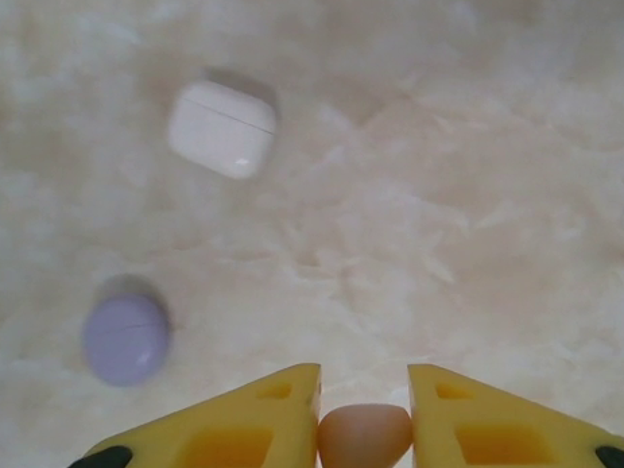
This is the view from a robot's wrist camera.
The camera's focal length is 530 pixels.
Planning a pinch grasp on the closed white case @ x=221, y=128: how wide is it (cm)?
6.0 cm
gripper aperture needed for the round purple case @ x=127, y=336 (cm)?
4.8 cm
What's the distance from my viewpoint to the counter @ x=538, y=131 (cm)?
25.4 cm
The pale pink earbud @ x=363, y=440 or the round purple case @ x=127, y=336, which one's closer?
The pale pink earbud
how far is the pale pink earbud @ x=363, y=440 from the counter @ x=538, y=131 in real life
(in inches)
7.8 in
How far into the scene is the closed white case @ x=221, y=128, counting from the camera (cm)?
27.9 cm
